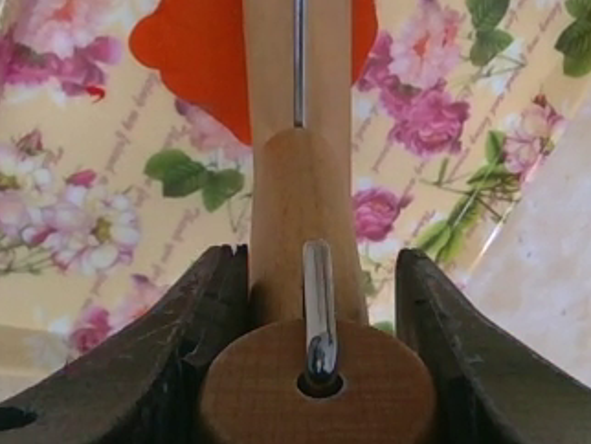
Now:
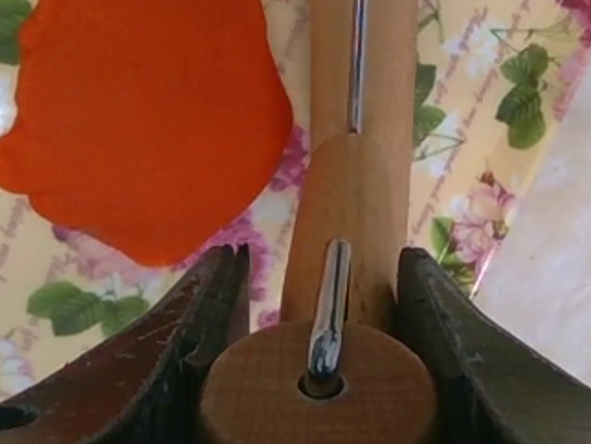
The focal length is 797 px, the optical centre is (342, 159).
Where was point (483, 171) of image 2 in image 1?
[537, 94]
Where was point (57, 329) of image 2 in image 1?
[166, 190]
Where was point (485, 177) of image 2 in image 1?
[538, 99]
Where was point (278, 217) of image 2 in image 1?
[361, 114]
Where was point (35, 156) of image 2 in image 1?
[171, 37]
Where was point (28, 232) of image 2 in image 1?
[155, 102]
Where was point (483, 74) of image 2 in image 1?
[550, 6]
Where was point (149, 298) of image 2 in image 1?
[244, 172]
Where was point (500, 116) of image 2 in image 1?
[558, 46]
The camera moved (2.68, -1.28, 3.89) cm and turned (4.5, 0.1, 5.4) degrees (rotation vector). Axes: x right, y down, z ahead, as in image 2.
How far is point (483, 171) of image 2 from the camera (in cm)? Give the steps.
In image 1: (537, 94)
Lens distortion: small
Corrected for the turn = (537, 94) rotated by (-4.5, -0.1, -5.4) degrees = (531, 139)
Parallax in x = 531 - 483 = 48 px
Pixels from centre = 531 - 342 = 189 px
Depth = (focal length * move right - pixels from centre * move ahead) / parallax = (797 * 2.68 - 189 * 3.89) / 48 = (2135.96 - 735.21) / 48 = 1400.75 / 48 = 29.2 cm
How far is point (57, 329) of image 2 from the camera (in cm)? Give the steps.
In image 1: (166, 190)
Lens distortion: small
Corrected for the turn = (166, 190) rotated by (-4.5, -0.1, -5.4) degrees = (170, 270)
Parallax in x = 170 - 57 = 113 px
Pixels from centre = 170 - 342 = -172 px
Depth = (focal length * move right - pixels from centre * move ahead) / parallax = (797 * 2.68 - (-172) * 3.89) / 113 = (2135.96 - (-669.08)) / 113 = 2805.04 / 113 = 24.8 cm
